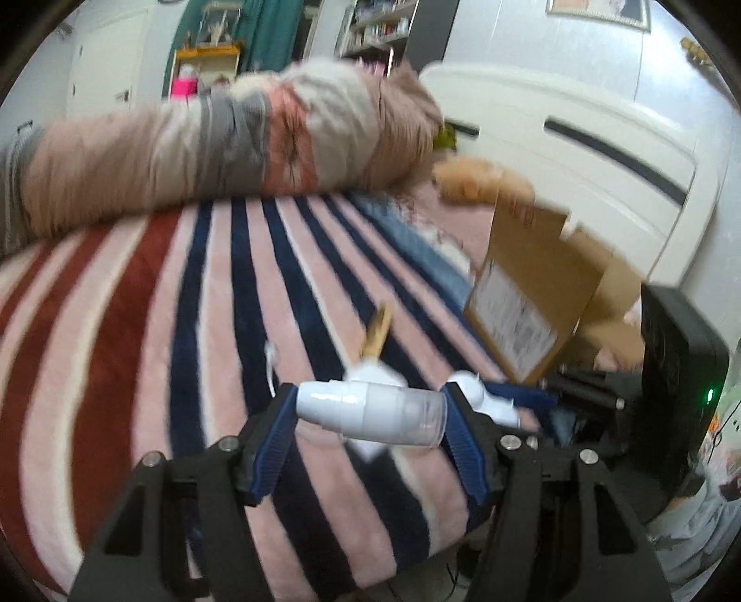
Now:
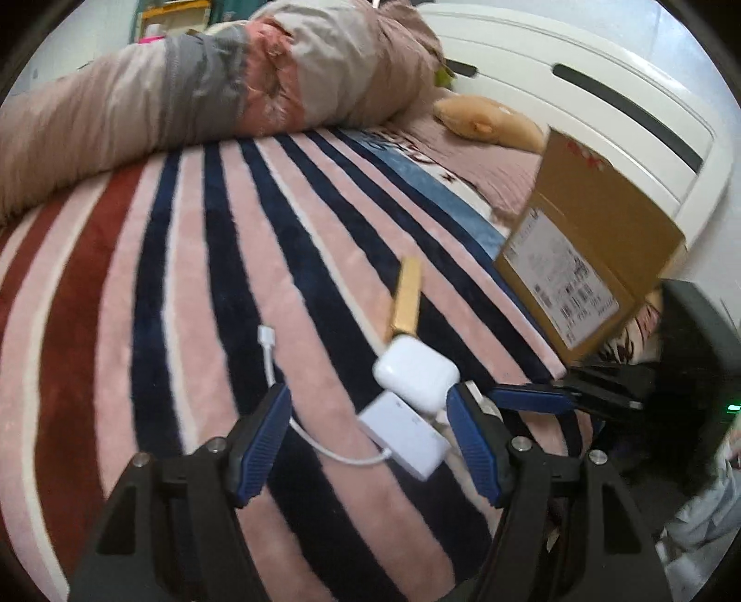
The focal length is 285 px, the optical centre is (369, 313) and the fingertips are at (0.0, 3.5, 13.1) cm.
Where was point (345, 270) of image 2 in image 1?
[333, 311]
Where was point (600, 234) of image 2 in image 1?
[538, 278]
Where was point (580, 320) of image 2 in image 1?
[527, 355]
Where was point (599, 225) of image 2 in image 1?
[536, 271]
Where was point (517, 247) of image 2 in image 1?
[479, 295]
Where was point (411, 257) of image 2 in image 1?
[388, 305]
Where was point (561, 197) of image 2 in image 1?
[507, 250]
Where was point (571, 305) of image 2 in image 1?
[520, 342]
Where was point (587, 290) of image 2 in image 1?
[530, 329]
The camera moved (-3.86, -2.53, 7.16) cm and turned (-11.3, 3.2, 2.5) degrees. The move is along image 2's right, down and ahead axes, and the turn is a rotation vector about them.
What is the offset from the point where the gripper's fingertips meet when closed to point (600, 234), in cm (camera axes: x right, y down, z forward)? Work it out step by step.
In image 1: (538, 278)
Lens distortion: too large to triangulate
Depth by eye ≈ 16.7 cm
Right of the camera ≈ 18.7 cm
Down from the camera ≈ -6.4 cm
Offset = (right, down, depth) − fingertips = (18.7, -6.4, 16.7) − (0.0, 3.5, 13.1) = (18.7, -9.9, 3.6) cm
Between the fingers? no
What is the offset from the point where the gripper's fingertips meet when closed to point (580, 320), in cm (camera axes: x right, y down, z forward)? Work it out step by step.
In image 1: (527, 355)
Lens distortion: too large to triangulate
Depth by eye ≈ 20.8 cm
Right of the camera ≈ 19.4 cm
Down from the camera ≈ 0.6 cm
Offset = (right, down, depth) − fingertips = (19.4, 0.6, 20.8) − (0.0, 3.5, 13.1) = (19.4, -2.9, 7.7) cm
Between the fingers? no
